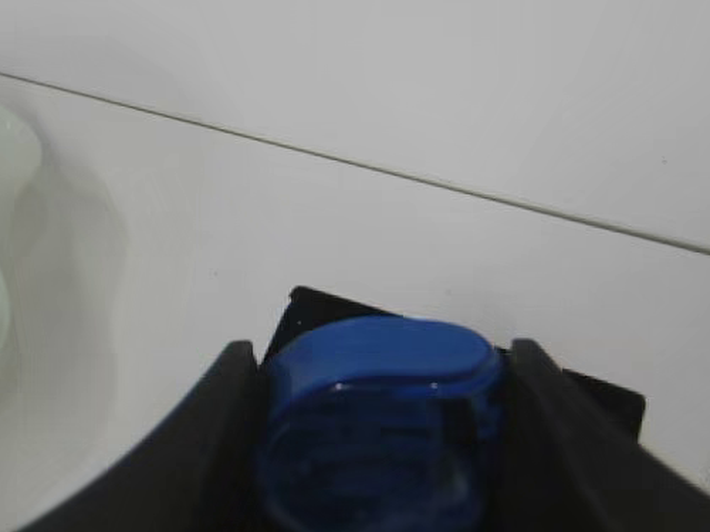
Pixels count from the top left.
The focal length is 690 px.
1. Can you estimate how far the spot at pixel (x=50, y=170) is from the spot at pixel (x=381, y=173), in centimetres?
14.6
2. What's the distance from my viewpoint to the spot at pixel (x=391, y=168), in centimetres?
28.4
3. what is distance of the spot at pixel (x=381, y=173) to the camera
Measure in centimetres.
28.4
4. The spot at pixel (x=50, y=170) is how far from the camera, in centimetres?
31.1
5. Let me know the depth of the spot at pixel (x=465, y=227). Measure in centimetres.
26.8
6. So how far away from us is the spot at pixel (x=572, y=114) in this picture, in centimetres?
28.0
7. Depth of the spot at pixel (x=13, y=329) from the viewer, in centimetres?
28.1
